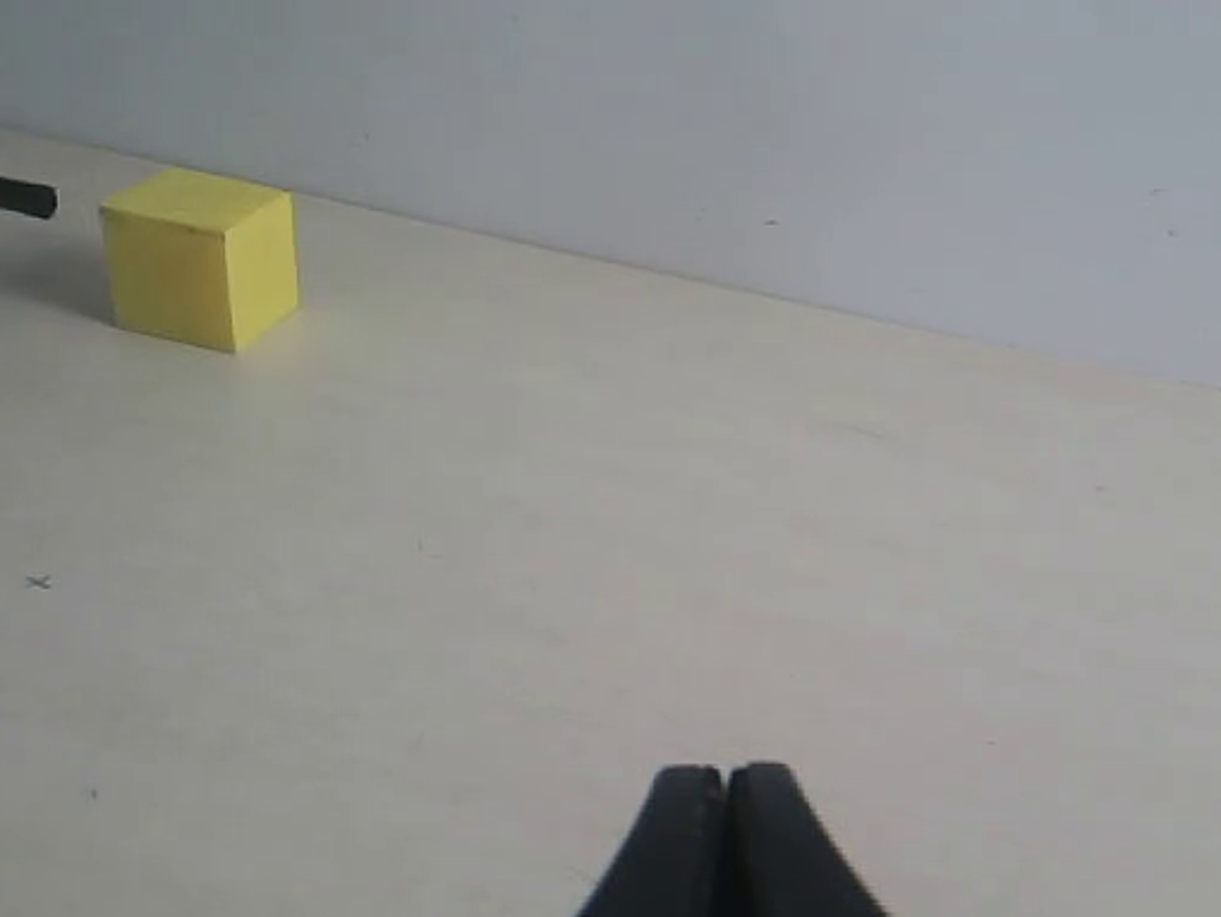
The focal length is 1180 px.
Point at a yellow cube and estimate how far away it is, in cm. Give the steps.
Position in the image: (199, 254)
Endpoints: (199, 173), (199, 345)
Size in the image = 345 - 173 = 172 px
Actual size ≈ 7.4 cm
Depth = focal length × actual size / size in the image = 1180 × 7.4 / 172 = 50.8 cm
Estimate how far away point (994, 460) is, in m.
0.506
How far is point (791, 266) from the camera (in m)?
0.597
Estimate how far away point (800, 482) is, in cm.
47.0
